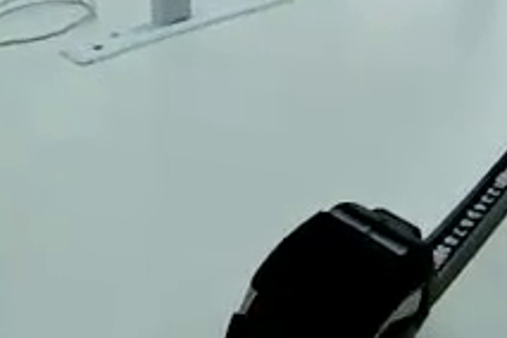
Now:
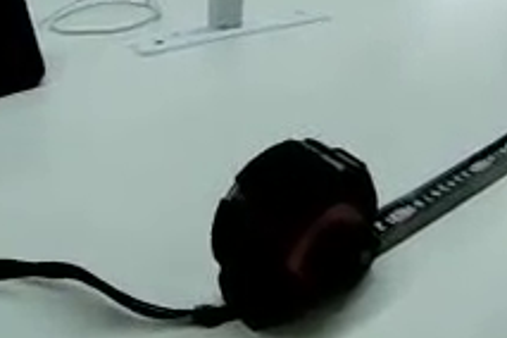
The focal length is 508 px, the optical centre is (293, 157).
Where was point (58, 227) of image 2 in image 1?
[5, 322]
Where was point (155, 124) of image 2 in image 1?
[106, 158]
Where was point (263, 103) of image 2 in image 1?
[231, 115]
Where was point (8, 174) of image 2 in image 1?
out of view
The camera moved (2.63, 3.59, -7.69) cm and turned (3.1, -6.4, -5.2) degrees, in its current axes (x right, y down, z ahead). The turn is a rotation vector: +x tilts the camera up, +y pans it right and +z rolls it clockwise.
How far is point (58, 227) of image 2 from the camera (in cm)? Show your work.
In image 1: (5, 322)
Lens distortion: too large to triangulate
Estimated depth ≈ 29.8 cm
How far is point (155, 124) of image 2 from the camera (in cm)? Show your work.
In image 1: (106, 158)
Lens distortion: too large to triangulate
Estimated depth ≈ 41.5 cm
